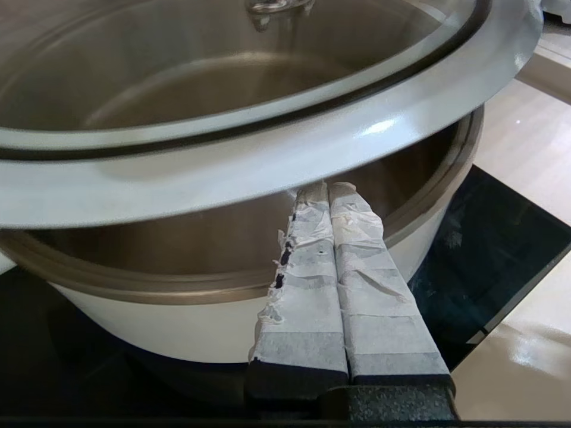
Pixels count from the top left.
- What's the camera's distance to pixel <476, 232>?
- 12.2 inches
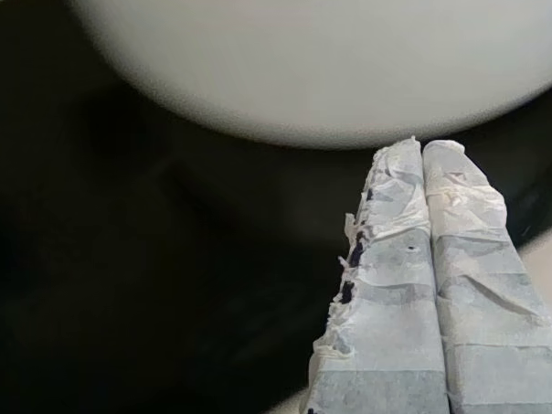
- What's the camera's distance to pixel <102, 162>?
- 12.1 inches
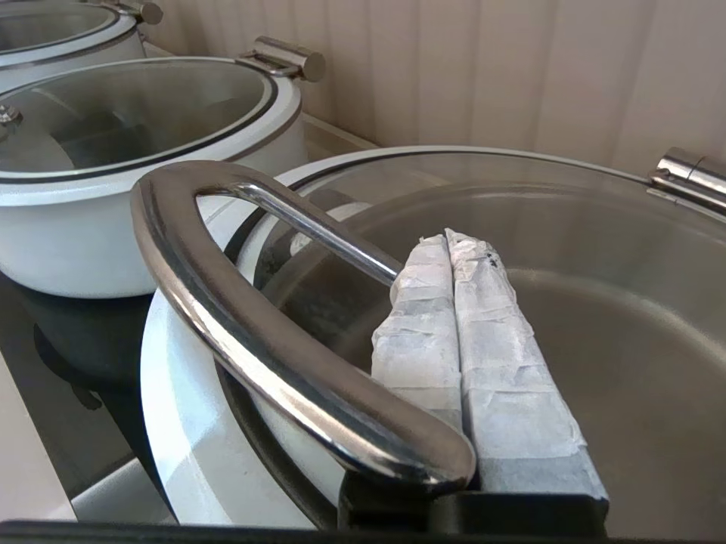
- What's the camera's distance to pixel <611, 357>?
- 11.2 inches
